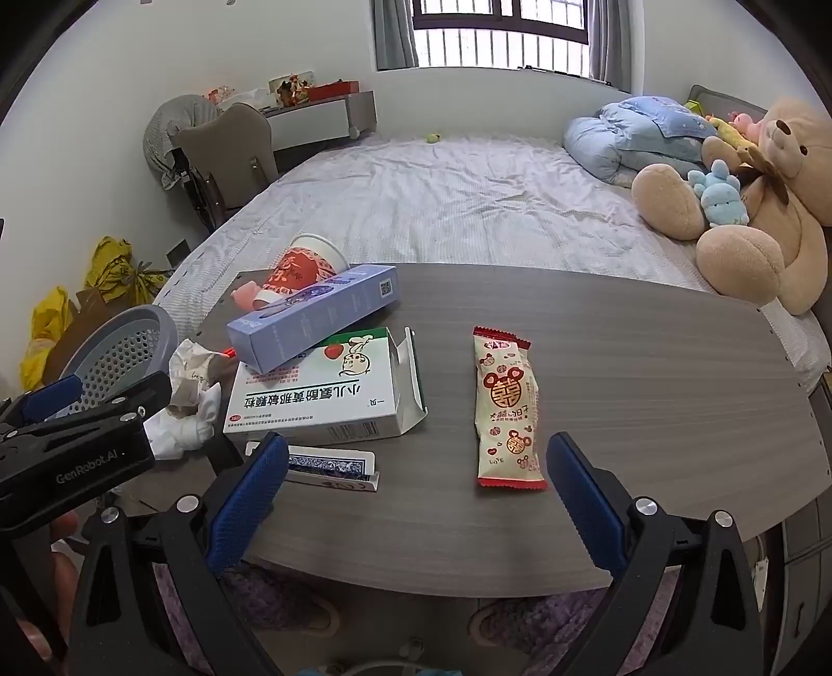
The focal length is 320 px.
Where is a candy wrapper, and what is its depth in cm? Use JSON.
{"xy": [507, 386], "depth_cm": 21.3}
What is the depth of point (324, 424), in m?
0.192
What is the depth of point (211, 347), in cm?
29.1
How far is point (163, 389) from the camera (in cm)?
12.6
